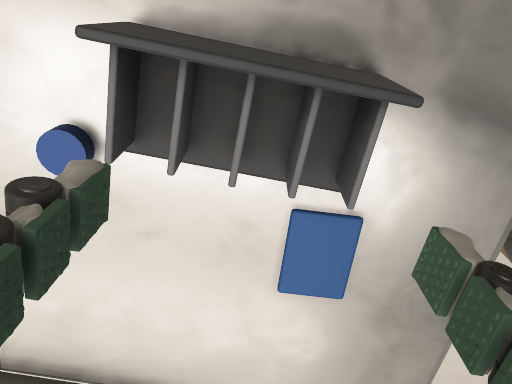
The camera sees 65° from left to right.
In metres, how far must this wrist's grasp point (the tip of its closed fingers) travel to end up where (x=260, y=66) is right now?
0.133

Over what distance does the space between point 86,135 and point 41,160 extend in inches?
1.75

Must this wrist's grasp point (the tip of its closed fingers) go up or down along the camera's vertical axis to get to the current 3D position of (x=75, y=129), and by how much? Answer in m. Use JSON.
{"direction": "up", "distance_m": 0.067}

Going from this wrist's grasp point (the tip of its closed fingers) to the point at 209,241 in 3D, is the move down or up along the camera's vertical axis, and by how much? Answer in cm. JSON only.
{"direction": "down", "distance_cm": 4.0}

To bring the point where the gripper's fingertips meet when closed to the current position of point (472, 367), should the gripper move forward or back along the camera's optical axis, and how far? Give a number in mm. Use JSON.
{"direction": "back", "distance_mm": 36}

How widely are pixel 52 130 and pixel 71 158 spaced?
0.092 ft

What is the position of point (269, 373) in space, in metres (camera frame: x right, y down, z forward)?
(0.016, 0.219, 0.489)

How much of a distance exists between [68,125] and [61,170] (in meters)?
0.041

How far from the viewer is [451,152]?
37.3 centimetres

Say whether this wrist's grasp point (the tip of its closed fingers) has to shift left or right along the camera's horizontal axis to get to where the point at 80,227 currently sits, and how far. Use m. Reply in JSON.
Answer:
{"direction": "left", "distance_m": 0.059}

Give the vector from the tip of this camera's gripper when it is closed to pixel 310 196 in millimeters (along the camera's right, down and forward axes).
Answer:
(48, -7, 244)

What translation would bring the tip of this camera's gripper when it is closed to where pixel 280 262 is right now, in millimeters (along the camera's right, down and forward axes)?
(21, 63, 275)

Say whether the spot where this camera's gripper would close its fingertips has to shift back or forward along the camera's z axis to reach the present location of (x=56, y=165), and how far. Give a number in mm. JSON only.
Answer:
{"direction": "forward", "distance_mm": 214}

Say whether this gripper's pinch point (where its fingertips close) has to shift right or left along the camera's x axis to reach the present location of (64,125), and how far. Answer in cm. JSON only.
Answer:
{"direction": "left", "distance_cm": 17.6}

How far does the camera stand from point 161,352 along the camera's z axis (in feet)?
1.568

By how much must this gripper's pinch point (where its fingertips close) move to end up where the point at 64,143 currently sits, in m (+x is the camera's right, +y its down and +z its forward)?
(-0.172, -0.053, 0.205)

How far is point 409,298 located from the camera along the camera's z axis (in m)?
0.440

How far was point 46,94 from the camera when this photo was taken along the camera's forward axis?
1.172ft

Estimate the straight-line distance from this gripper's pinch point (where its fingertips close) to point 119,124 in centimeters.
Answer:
20.1

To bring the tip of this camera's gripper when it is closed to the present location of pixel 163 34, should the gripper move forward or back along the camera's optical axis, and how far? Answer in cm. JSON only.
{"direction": "forward", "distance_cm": 13.9}
